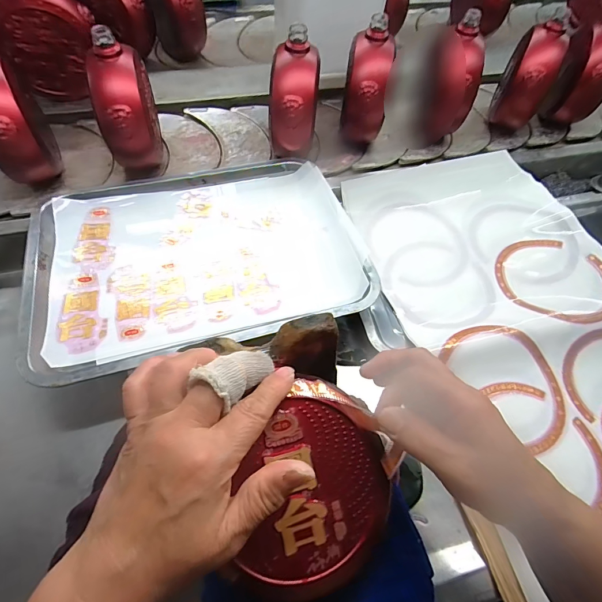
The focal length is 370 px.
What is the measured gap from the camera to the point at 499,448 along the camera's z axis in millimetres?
216

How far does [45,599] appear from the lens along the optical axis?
18.2 centimetres

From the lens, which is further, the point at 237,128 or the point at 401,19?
the point at 401,19

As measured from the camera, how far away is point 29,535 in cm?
31.4

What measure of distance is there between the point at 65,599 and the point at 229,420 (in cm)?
11.0

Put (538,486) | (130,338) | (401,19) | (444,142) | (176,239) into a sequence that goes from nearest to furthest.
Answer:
(538,486) → (130,338) → (176,239) → (444,142) → (401,19)

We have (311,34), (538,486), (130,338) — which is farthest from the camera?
(311,34)

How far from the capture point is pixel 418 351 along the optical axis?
276 millimetres

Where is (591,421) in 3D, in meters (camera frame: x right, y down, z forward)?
(0.301, 0.125, 0.385)

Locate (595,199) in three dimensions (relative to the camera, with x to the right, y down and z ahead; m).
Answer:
(0.457, -0.157, 0.578)

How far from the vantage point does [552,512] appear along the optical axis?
210 mm

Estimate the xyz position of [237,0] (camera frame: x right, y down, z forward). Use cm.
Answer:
(-13.2, -62.3, 77.3)

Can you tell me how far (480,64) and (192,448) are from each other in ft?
1.936

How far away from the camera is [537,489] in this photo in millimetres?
211

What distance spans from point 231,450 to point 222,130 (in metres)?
0.524

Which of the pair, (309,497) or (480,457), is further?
(309,497)

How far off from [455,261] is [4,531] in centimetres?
55.3

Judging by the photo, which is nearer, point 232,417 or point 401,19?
point 232,417

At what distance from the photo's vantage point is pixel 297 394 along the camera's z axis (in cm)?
25.2

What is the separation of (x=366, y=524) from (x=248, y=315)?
215 mm

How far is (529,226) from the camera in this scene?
1.779 feet

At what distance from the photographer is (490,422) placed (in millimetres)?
225

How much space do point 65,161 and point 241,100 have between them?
0.937 ft
